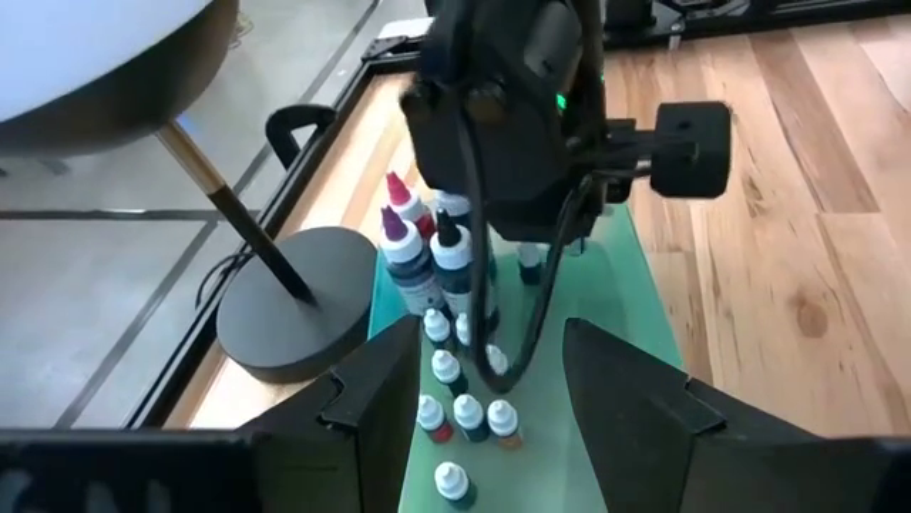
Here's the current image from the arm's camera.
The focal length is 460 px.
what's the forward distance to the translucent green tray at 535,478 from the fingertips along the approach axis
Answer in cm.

12.5 cm

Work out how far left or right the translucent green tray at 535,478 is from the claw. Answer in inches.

1.5 in right

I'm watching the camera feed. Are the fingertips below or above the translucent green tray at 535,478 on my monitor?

above

